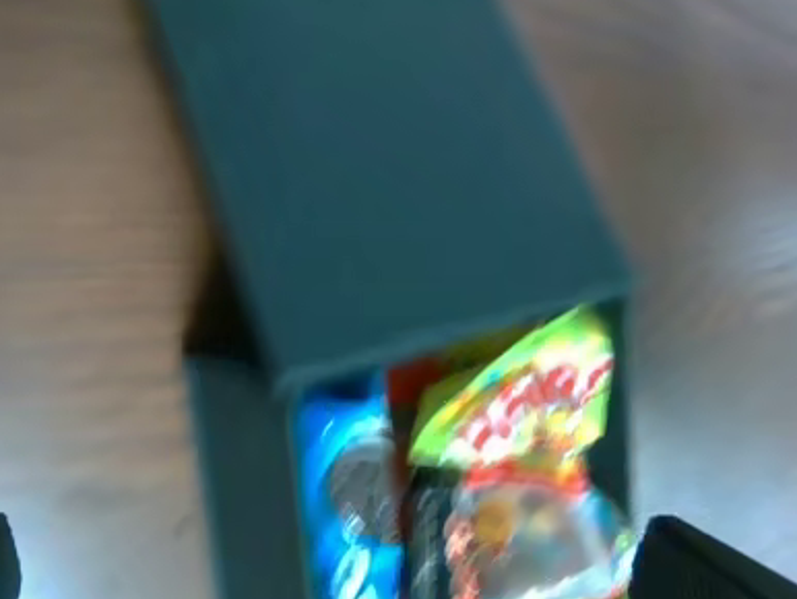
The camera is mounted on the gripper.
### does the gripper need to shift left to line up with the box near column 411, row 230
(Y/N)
N

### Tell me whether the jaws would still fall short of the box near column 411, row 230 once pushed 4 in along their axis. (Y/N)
Y

